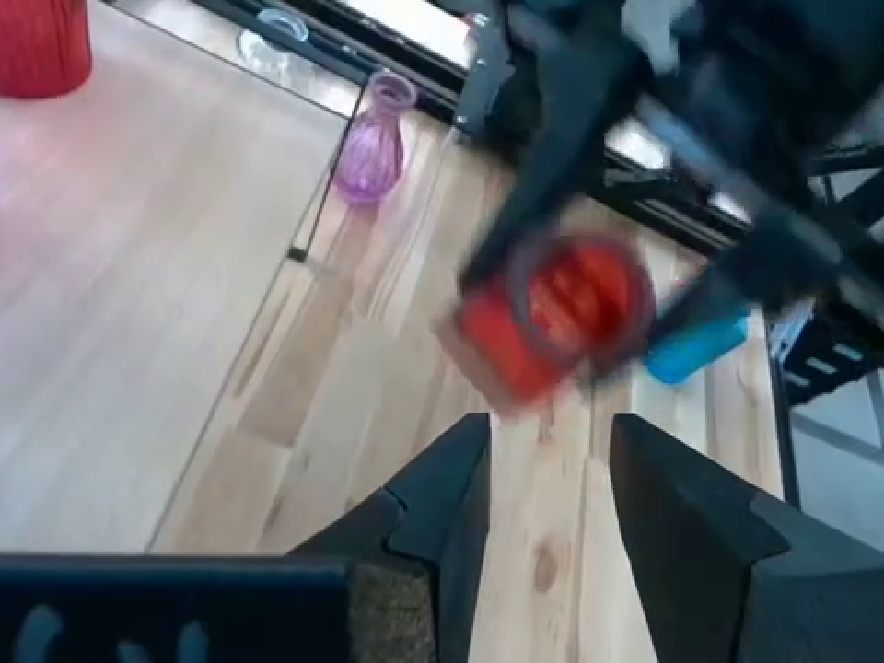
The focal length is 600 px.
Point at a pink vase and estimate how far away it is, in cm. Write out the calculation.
Location: (367, 174)
Endpoints: (357, 203), (399, 76)
Span in pixels = sqrt((399 - 357)**2 + (203 - 76)**2) = 134 px
Real span ~ 11.0 cm
Distance from the camera = focal length * real span / span in pixels = 600 * 11.0 / 134 = 49.3 cm
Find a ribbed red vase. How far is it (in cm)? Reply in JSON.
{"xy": [11, 46], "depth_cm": 25.1}
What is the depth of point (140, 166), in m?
0.281
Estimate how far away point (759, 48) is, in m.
0.169
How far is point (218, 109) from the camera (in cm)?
31.7
